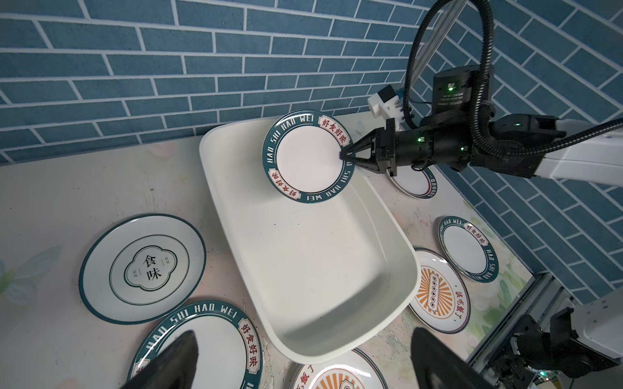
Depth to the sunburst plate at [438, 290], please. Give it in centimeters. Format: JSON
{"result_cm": 51.0}
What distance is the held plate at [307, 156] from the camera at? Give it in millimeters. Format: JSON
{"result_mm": 419}
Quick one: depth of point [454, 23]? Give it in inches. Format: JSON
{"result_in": 27.0}
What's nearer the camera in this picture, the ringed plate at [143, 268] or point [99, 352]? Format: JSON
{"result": "point [99, 352]"}
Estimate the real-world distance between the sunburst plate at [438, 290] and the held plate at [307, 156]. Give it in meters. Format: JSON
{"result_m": 0.422}
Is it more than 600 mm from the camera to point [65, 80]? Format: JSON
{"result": false}
